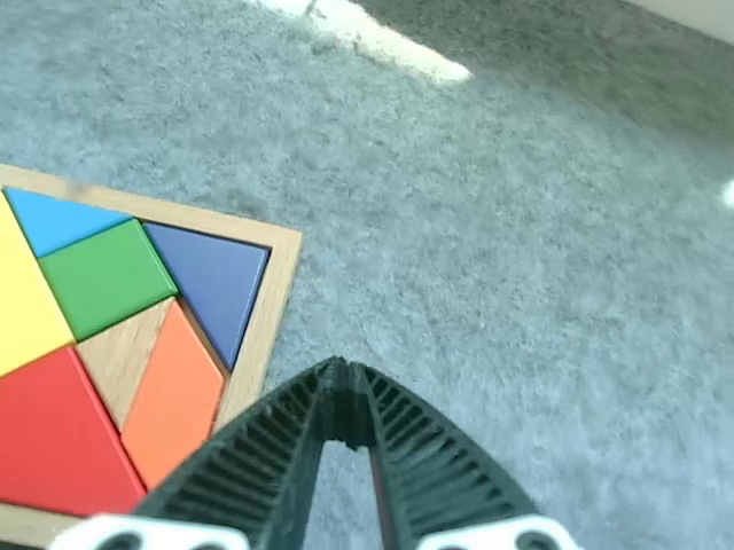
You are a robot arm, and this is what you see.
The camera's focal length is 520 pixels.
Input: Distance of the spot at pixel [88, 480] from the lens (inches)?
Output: It's 6.0 inches away.
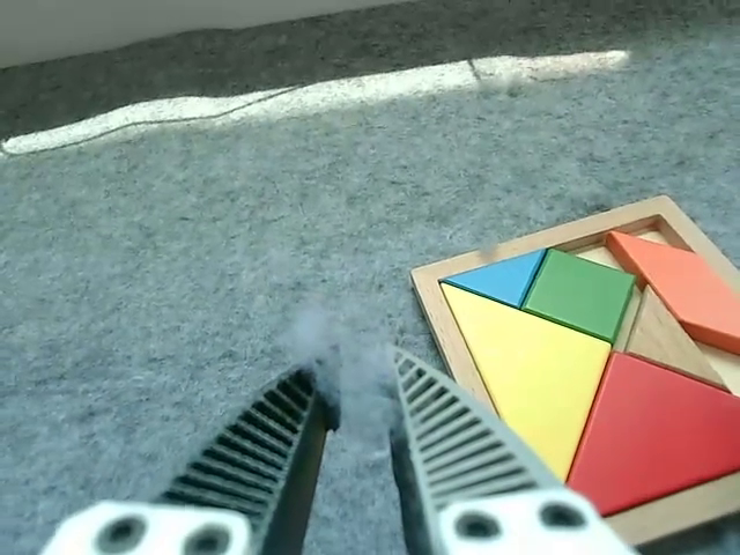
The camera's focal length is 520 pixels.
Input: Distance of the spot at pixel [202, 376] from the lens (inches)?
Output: It's 8.3 inches away.
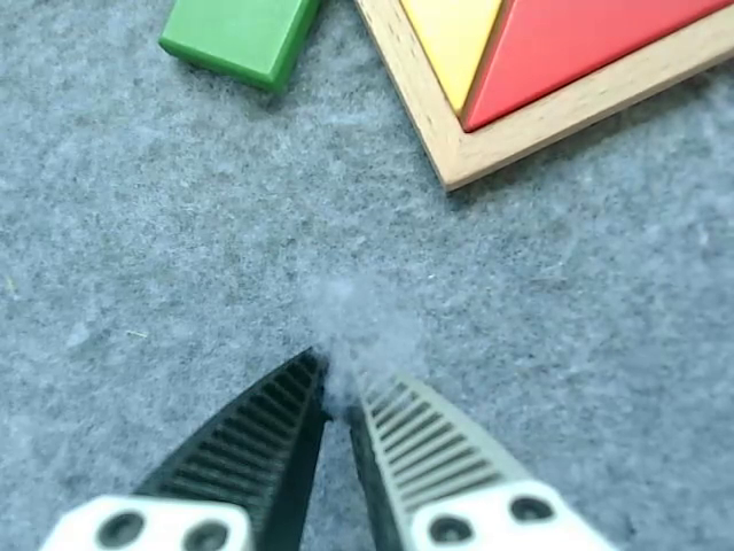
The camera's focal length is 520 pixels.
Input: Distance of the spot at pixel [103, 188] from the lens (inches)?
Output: It's 5.7 inches away.
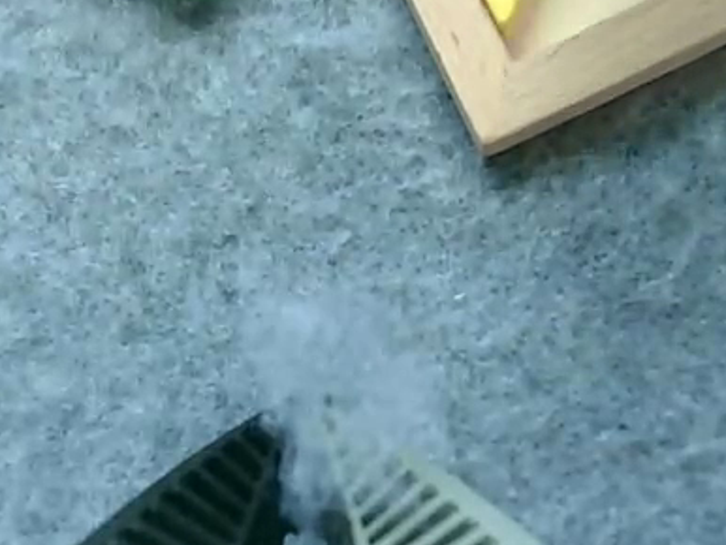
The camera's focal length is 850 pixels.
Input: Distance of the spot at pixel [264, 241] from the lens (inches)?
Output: It's 5.3 inches away.
